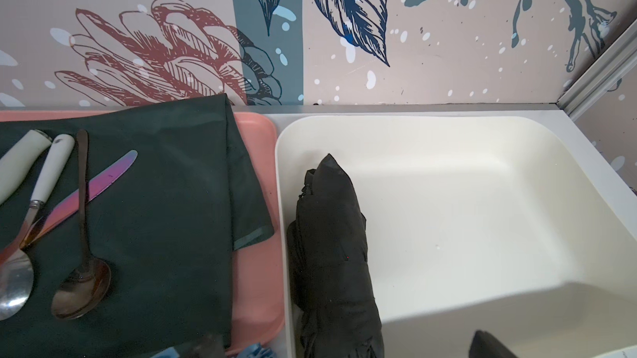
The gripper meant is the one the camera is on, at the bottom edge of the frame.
How far ahead along the tool axis is the pink tray at [257, 129] from the TCP? Answer in centimetres. Roughly is fine.
Answer: 29
How far ahead along the tool axis is the cream-white storage box at [423, 120] from the TCP? Answer in centimetres. Roughly is fine.
Answer: 26
How far ahead along the tool axis is the iridescent knife at [100, 182] from the TCP? Answer in centimetres. Roughly is fine.
Answer: 19
How far ahead along the tool axis is the dark green cloth at [160, 210] from the TCP? Answer in centimetres. Roughly is fine.
Answer: 17
How far ahead along the tool axis is the folded black umbrella at [333, 266] from the TCP? Answer in centimetres. Roughly is fine.
Answer: 10
wrist cam says up or down from the tool axis for the cream-white storage box at [423, 120]?
Answer: up
